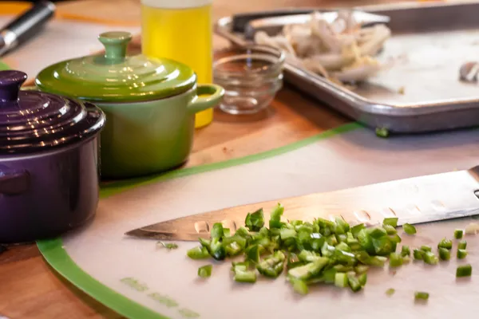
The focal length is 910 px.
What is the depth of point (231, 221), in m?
0.52
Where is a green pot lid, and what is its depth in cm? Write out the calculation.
Location: (116, 74)
Edge pixels: (38, 74), (195, 76)
Size in the image = √((195 − 38)² + (76 − 74)²) = 157 px
Physical size ≈ 9.9 cm
Depth = focal length × physical size ÷ size in the image = 910 × 9.9 ÷ 157 = 57.4 cm
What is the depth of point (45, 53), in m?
0.88
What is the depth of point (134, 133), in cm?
57.0
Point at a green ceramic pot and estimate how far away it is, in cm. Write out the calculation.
Location: (136, 105)
Edge pixels: (61, 62), (191, 142)
Size in the image = √((191 − 61)² + (142 − 62)²) = 153 px
Physical size ≈ 9.7 cm
Depth = focal length × physical size ÷ size in the image = 910 × 9.7 ÷ 153 = 57.7 cm
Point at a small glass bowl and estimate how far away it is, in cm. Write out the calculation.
Location: (249, 78)
Edge pixels: (220, 108), (278, 49)
Size in the image = √((278 − 220)² + (108 − 49)²) = 83 px
Physical size ≈ 6.5 cm
Depth = focal length × physical size ÷ size in the image = 910 × 6.5 ÷ 83 = 71.3 cm
